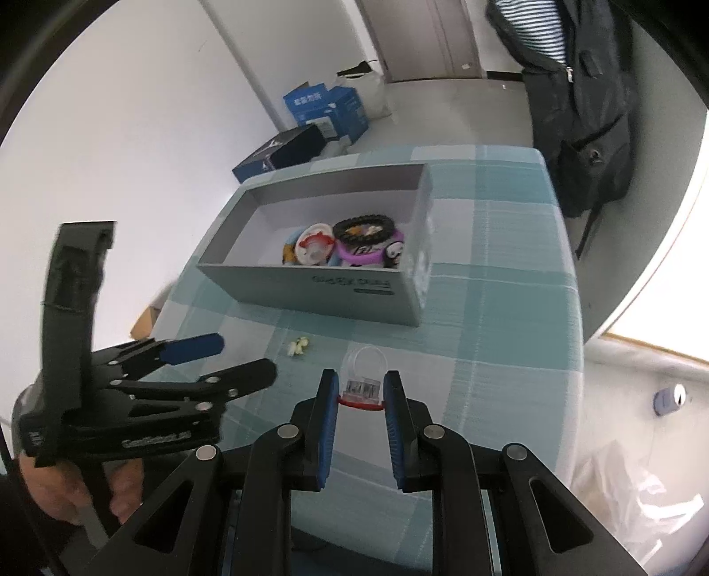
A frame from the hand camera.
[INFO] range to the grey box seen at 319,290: 17.2cm
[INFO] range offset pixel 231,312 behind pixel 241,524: 20.8cm
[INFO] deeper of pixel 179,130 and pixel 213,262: Pixel 179,130
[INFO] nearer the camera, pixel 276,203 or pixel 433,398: Pixel 433,398
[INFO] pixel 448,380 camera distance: 15.5cm
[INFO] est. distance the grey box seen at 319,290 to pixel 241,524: 14.3cm
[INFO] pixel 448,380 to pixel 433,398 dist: 1.4cm
